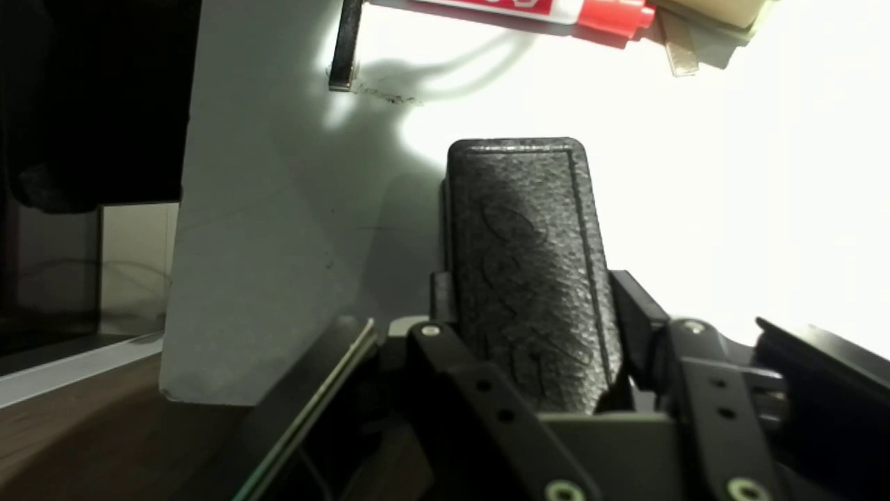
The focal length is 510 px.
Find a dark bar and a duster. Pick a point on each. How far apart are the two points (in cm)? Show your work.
Dark bar: pixel (345, 52), depth ≈ 22.4 cm
Duster: pixel (519, 229), depth ≈ 16.2 cm
Offset in the image plane ≈ 10.5 cm
Depth offset = 22.4 - 16.2 = 6.2 cm
Distance = √(offset in the image plane² + depth offset²) = √(10.5² + 6.2²) = 12.2 cm
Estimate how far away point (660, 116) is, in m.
0.204
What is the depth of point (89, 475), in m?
0.479
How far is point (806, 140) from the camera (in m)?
0.194
